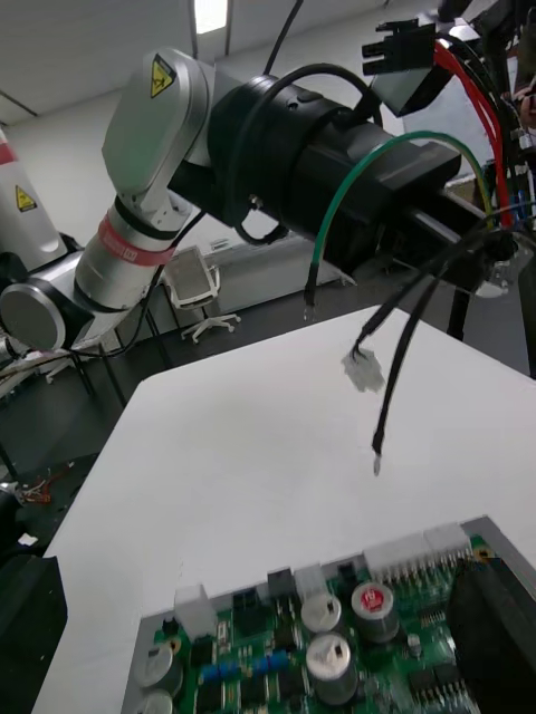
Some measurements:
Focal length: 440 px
From the camera, how far is the spot at pixel (285, 684)?
A) 176mm B) 416mm C) 115mm D) 271mm
=> A) 176mm
What's the depth to the spot at pixel (116, 563)?
A) 514mm B) 246mm
=> A) 514mm
camera distance: the spot at pixel (351, 497) less than the spot at pixel (388, 652)?
A) Yes B) No
=> B) No
Please verify whether the lens is less than 310mm from the spot at pixel (342, 478).
A) Yes B) No
=> B) No
